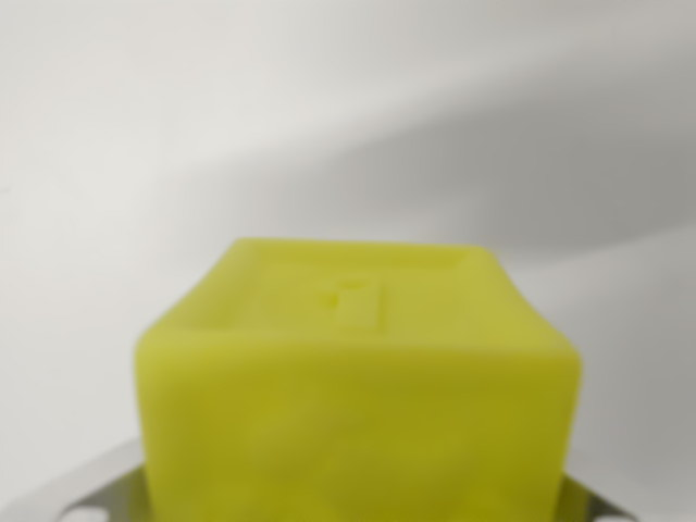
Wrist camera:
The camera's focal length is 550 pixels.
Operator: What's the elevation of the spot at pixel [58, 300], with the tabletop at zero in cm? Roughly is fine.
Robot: Its height is 0 cm.
